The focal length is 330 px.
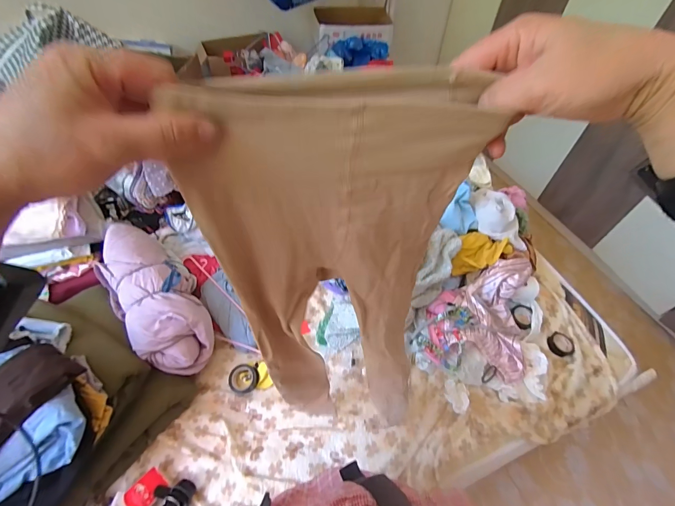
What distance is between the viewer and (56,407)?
1.789ft

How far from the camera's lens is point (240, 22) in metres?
1.474

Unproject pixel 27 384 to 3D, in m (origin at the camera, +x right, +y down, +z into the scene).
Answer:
(-0.517, 0.219, 0.544)

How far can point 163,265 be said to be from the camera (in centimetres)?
87.4

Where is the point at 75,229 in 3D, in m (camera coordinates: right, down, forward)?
(-0.727, -0.065, 0.902)

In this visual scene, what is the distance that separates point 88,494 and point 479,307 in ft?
3.167

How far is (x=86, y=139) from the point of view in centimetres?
16.9

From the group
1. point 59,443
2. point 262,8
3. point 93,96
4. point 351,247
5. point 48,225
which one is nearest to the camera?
point 93,96

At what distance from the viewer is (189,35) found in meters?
1.397

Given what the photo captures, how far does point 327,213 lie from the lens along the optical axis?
0.906ft

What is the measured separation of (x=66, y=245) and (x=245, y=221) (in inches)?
36.94

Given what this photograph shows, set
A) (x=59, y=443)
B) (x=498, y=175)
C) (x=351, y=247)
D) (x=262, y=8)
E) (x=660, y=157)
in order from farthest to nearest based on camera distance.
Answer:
(x=498, y=175) > (x=262, y=8) > (x=59, y=443) > (x=351, y=247) > (x=660, y=157)

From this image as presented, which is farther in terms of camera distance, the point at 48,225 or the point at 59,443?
the point at 48,225

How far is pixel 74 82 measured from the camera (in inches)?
6.63

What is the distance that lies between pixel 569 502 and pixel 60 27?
2101mm

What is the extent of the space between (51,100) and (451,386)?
87.7cm

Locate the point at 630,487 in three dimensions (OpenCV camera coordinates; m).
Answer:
(0.974, 0.782, 1.084)

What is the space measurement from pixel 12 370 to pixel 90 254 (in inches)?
18.54

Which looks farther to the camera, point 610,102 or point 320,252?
point 320,252

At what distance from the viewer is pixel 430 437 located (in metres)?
0.759

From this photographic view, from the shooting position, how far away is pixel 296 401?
0.606 m

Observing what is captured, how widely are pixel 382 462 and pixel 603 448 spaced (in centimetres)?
95.8

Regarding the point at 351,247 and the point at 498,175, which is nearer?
the point at 351,247
